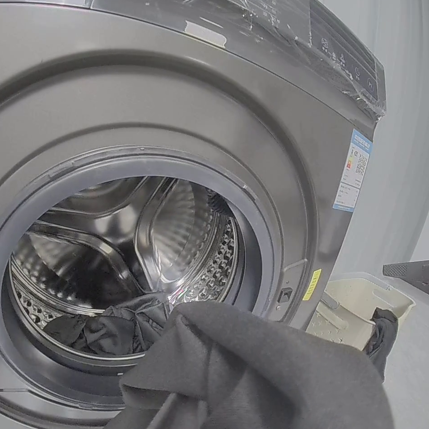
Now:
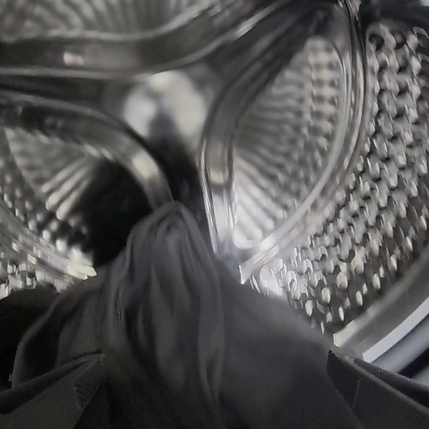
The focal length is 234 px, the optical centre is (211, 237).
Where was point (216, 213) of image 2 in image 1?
[148, 266]
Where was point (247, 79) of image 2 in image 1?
[153, 204]
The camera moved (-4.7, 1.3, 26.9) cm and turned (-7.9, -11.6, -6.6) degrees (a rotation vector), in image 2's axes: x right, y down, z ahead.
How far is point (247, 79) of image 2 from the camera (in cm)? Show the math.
Same point in image 1: (153, 204)
Lens distortion: too large to triangulate
Estimated depth ≈ 20.1 cm
